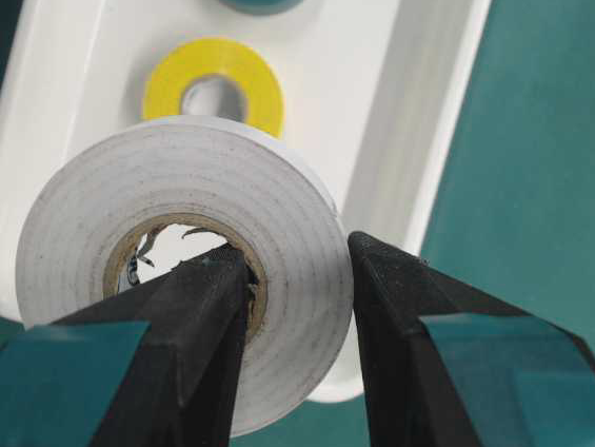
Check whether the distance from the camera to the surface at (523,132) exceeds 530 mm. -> no
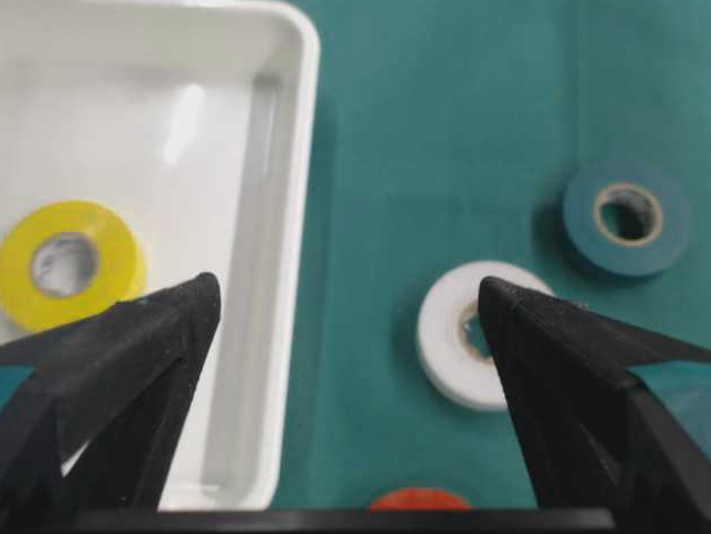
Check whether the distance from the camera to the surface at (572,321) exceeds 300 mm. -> no
